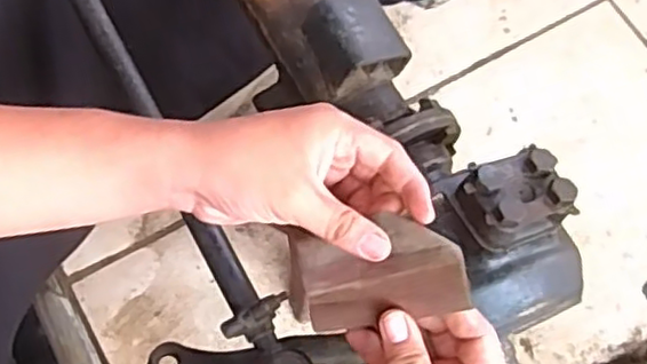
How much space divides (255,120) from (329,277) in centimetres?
10.3

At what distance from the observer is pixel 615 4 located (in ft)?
3.318

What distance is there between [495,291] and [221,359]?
20.9cm

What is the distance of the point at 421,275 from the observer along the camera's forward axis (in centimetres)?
41.7

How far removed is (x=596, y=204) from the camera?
3.011 feet

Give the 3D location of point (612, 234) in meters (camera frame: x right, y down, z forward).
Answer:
(0.353, 0.064, 0.905)

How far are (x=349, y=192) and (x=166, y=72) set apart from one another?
12.23 inches

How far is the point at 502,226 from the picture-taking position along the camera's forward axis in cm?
46.2

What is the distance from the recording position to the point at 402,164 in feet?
1.432

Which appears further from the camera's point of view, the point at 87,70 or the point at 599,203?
the point at 599,203

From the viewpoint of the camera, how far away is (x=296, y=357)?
505 mm

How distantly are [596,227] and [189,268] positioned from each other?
0.496m

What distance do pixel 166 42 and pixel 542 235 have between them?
399 millimetres

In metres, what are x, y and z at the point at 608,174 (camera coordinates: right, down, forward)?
(0.357, -0.009, 0.929)

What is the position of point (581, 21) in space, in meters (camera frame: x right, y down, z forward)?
(0.345, -0.214, 1.001)

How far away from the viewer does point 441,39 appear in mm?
983

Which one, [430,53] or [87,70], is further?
[430,53]

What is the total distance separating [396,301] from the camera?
1.390 feet

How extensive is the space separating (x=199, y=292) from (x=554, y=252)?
460 mm

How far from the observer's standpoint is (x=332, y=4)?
574 millimetres
